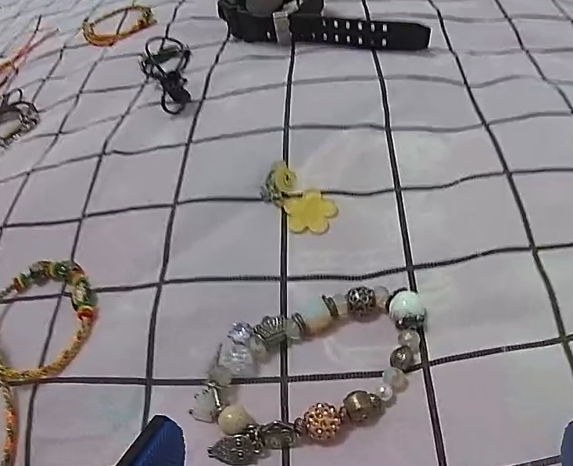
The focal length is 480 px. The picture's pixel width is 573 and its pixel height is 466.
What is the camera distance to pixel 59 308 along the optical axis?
0.178 metres

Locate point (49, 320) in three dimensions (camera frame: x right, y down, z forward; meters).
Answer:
(-0.097, 0.031, 0.175)

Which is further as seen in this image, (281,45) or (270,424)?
(281,45)

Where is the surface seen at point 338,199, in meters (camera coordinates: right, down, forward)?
(0.020, -0.013, 0.193)

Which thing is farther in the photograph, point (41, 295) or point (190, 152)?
point (190, 152)

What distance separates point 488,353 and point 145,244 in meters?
0.137

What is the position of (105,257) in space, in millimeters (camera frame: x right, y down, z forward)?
(-76, 8, 191)

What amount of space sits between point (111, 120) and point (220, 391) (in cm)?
17.7

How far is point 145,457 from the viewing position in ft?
0.295

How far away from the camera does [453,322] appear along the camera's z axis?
0.493ft

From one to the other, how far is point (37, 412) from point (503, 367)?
16.4 centimetres

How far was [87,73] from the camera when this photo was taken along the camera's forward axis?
306mm

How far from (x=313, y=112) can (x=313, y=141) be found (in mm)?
21

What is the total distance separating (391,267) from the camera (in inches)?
6.67

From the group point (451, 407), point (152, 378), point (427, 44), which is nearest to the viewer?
point (451, 407)

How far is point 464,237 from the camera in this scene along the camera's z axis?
170 mm

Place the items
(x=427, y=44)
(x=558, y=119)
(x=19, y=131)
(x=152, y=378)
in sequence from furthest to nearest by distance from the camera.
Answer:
(x=19, y=131), (x=427, y=44), (x=558, y=119), (x=152, y=378)

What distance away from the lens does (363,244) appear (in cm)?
17.7

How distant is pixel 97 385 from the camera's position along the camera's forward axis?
6.10 inches

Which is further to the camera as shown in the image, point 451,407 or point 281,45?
point 281,45

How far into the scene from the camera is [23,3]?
0.484 meters

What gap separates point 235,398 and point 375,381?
45 mm

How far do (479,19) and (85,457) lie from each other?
32.2 centimetres
